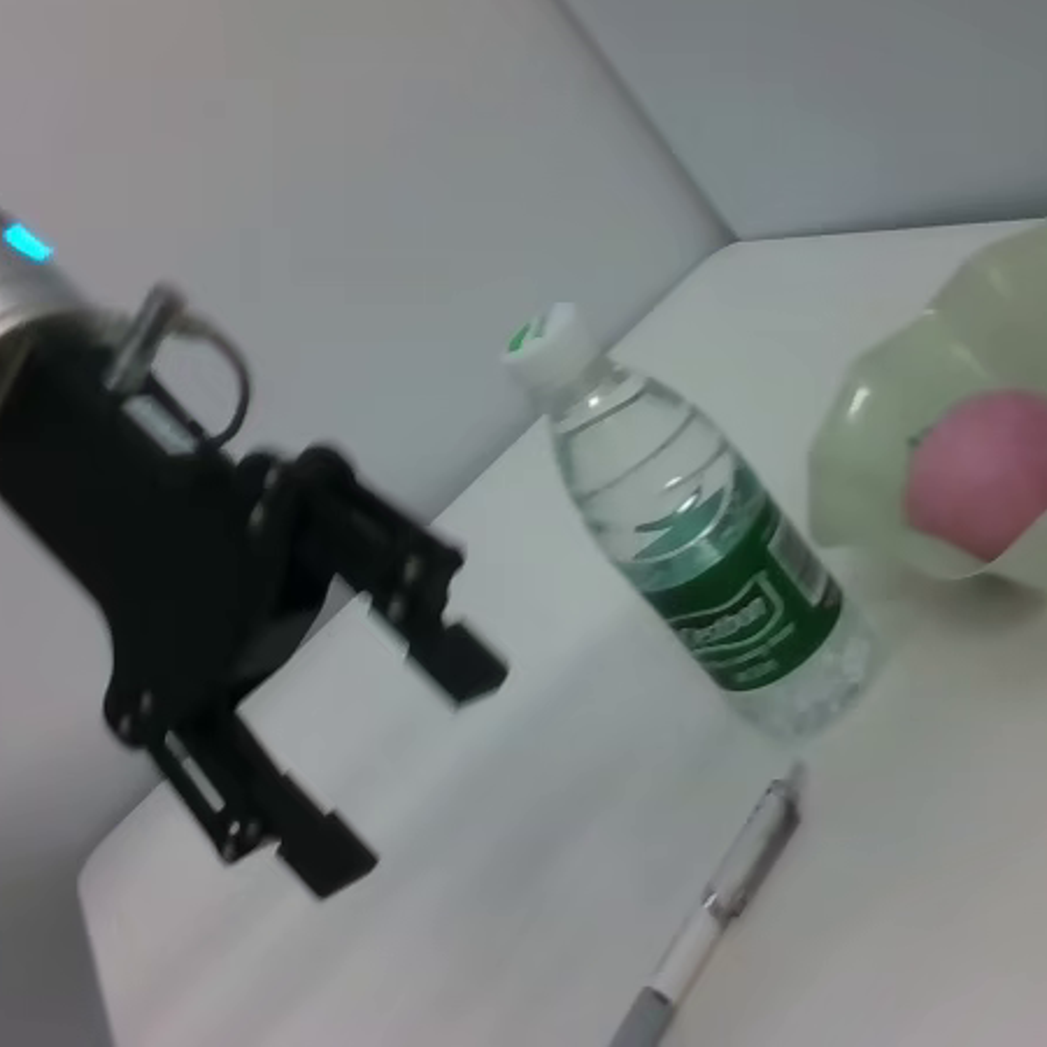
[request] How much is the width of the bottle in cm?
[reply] around 6.0 cm
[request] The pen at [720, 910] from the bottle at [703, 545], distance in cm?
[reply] around 12.0 cm
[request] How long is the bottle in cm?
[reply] around 18.1 cm
